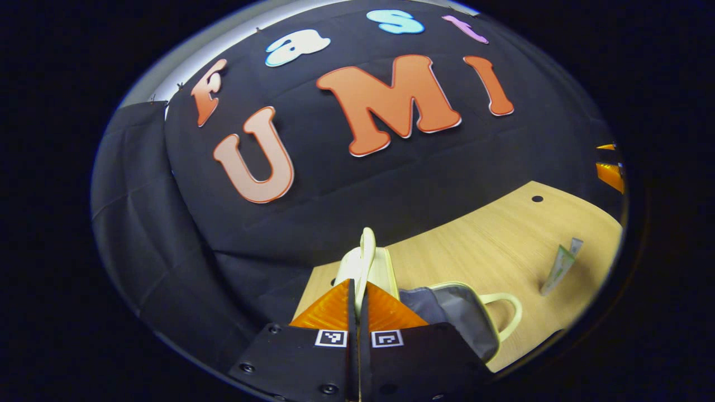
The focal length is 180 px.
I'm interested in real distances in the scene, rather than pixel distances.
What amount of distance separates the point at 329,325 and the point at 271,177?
1.882 feet

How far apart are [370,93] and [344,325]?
22.08 inches

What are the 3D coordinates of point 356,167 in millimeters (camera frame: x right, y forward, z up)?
(-2, 540, 133)

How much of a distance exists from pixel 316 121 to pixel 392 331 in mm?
558

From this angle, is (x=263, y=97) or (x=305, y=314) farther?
(x=263, y=97)

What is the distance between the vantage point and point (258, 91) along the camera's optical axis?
40.4 cm

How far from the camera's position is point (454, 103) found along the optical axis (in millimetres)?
412

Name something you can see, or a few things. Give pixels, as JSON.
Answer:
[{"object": "light wood table", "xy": [491, 245]}, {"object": "small pale-yellow hard-shell suitcase", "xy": [447, 312]}]

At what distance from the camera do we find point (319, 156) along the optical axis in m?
0.528

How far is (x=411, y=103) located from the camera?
420 millimetres

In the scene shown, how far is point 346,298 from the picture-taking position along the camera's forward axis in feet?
0.330

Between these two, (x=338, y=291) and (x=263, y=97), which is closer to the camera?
(x=338, y=291)

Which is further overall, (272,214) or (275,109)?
(272,214)

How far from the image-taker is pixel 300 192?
587 millimetres

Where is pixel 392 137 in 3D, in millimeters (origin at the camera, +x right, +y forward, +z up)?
(105, 484, 227)

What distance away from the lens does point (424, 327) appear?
0.197ft

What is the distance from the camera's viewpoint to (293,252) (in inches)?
26.07

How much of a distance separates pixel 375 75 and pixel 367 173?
35.7cm
